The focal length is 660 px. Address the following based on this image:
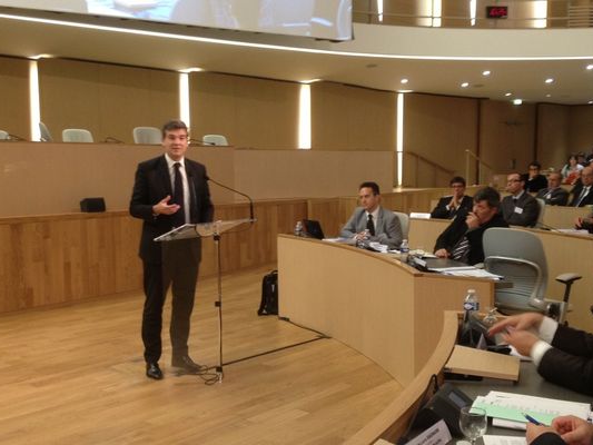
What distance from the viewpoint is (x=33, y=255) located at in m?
6.42

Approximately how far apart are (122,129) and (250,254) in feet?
13.9

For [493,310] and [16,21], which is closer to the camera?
[493,310]

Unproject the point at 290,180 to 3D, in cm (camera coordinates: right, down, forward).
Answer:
(-8, -62, 979)

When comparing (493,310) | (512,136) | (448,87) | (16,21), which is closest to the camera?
(493,310)

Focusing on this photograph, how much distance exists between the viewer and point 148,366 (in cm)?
447

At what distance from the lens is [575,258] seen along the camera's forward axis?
5.32 meters

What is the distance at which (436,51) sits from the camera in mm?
11143

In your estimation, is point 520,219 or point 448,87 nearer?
point 520,219

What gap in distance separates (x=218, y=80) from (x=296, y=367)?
9.01 meters

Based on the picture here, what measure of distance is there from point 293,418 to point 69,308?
11.9 ft

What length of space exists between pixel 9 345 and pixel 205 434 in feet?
8.27

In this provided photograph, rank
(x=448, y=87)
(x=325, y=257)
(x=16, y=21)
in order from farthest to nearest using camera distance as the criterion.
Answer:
(x=448, y=87)
(x=16, y=21)
(x=325, y=257)

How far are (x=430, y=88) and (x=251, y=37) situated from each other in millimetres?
7024

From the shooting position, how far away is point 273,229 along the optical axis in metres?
9.15

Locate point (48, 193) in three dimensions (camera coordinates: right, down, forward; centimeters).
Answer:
(-255, -30, 681)

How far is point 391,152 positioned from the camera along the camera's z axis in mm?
11475

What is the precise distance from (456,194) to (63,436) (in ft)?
16.4

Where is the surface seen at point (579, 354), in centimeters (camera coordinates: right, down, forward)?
(100, 47, 230)

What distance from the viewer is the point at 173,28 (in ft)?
29.1

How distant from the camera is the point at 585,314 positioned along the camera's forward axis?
5.23 m

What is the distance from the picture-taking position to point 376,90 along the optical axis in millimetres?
15495

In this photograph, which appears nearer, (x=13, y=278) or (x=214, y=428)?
(x=214, y=428)
